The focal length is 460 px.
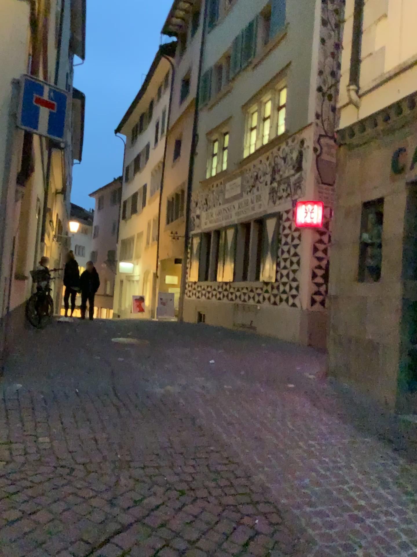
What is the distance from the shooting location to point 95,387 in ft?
15.6

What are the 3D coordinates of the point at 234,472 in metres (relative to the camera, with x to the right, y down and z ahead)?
(0.19, 1.39, 3.18)

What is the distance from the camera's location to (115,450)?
328cm

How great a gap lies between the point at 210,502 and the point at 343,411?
2.44 meters

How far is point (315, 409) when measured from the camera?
4766 millimetres

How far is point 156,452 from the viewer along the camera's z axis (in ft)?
11.0

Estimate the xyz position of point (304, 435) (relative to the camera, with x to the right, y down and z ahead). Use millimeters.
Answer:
(852, 1436, 4035)

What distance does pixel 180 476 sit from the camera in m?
3.01

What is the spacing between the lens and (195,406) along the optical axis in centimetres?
453

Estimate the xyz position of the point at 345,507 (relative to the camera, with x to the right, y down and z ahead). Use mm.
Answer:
(871, 1481, 2887)

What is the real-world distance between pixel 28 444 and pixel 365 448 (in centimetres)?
268

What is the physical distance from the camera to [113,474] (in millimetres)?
2910

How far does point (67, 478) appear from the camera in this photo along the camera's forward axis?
278cm

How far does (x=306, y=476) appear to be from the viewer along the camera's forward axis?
3252 millimetres
